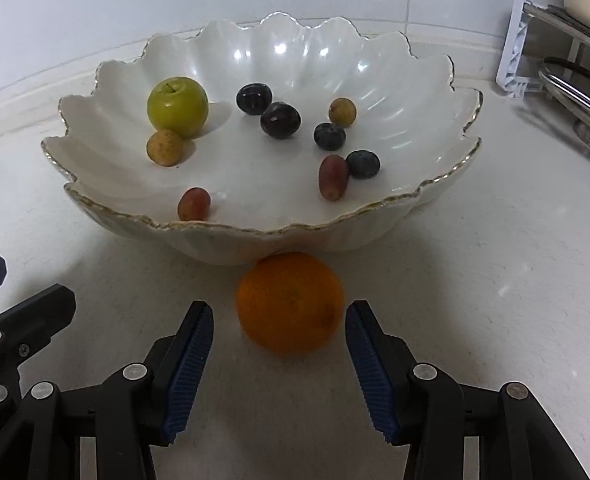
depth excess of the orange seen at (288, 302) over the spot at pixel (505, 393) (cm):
5.9
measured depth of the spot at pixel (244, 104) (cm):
25.1
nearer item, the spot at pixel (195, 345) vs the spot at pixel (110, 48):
spot at pixel (195, 345)
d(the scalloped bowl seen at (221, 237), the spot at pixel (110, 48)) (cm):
32.6
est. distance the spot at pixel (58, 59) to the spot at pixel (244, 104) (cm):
25.6
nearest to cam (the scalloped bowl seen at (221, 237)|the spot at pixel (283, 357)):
scalloped bowl seen at (221, 237)
